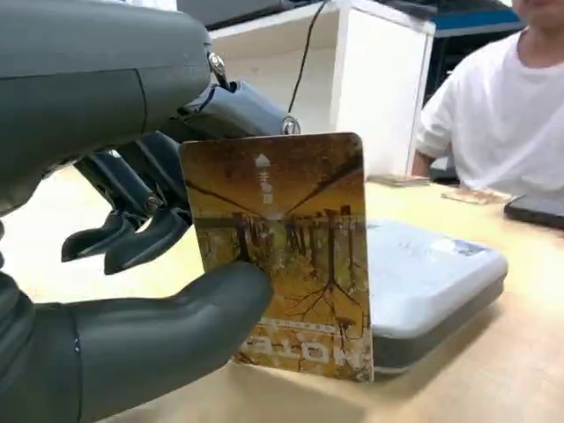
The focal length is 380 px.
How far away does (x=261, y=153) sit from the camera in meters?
0.130

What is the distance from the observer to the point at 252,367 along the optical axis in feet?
0.538

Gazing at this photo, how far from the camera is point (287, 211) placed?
133 mm

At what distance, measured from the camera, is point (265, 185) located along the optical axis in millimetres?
132

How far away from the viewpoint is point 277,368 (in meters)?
0.163
